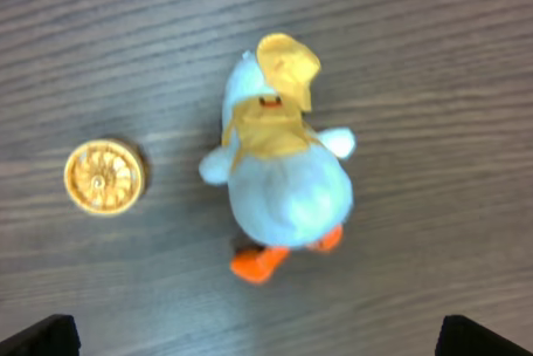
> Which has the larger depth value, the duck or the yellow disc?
The yellow disc, by depth.
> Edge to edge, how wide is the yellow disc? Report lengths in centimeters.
Somewhere near 5.1cm.
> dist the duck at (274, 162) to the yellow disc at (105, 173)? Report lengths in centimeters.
I'd say 11.4cm.
